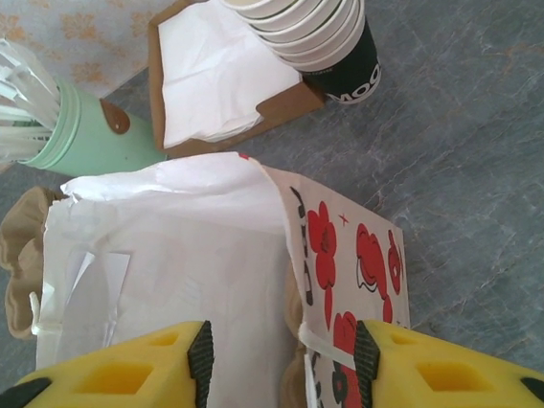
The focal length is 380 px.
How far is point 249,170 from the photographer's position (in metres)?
0.15

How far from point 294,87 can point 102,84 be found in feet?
1.40

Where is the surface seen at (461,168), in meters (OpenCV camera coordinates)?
(0.172, -0.033, 0.334)

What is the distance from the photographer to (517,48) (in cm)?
32.8

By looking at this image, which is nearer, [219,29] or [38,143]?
[38,143]

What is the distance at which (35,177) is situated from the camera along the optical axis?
71.2cm

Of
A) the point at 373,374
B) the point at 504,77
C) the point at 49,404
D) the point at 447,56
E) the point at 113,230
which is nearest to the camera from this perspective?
the point at 49,404

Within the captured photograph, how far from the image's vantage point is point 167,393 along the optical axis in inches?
2.45

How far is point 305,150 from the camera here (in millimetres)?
422

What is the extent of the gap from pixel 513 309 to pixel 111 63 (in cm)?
64.0

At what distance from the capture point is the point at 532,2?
12.93 inches

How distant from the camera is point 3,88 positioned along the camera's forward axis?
1.373 ft

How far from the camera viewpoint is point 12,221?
0.54 metres

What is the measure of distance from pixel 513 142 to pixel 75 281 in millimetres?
344

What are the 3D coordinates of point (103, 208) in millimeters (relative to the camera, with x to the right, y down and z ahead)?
(-80, 2, 181)

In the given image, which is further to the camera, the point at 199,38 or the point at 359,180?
the point at 199,38

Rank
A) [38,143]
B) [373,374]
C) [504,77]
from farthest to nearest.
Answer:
1. [38,143]
2. [504,77]
3. [373,374]

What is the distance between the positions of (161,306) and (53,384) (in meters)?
0.12

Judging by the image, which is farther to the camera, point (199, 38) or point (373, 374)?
point (199, 38)

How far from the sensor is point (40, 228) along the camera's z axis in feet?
1.83

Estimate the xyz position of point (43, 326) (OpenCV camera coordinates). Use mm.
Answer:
(-102, 55, 170)

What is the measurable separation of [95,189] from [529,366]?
0.33 metres

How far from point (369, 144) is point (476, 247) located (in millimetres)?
142
